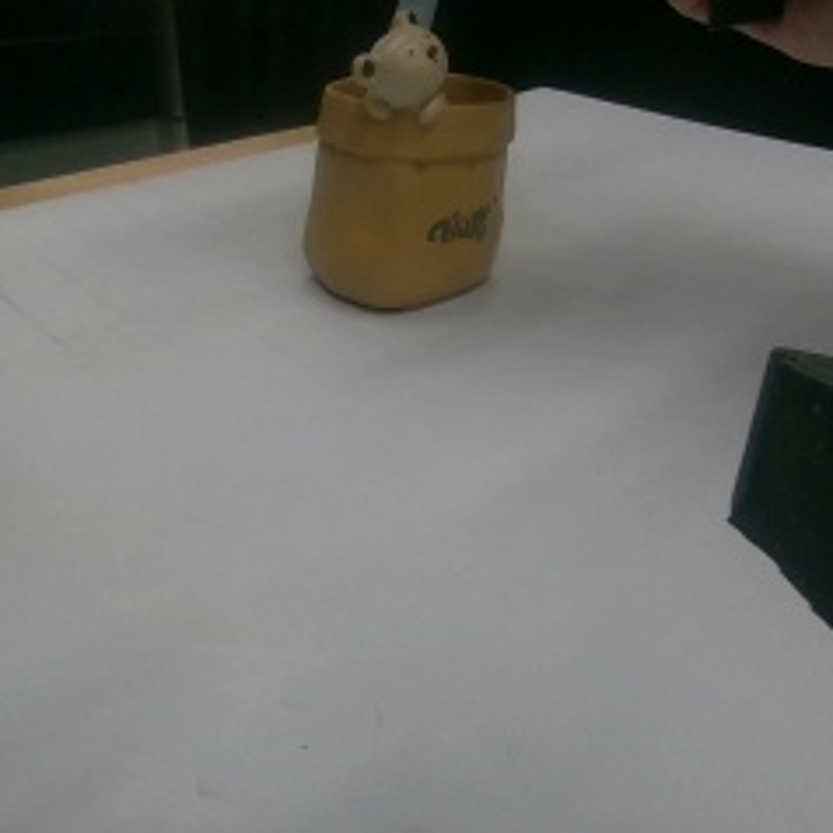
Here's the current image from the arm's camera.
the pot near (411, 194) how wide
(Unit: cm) ~7.6 cm.
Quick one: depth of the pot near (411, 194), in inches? ~10.9 in.
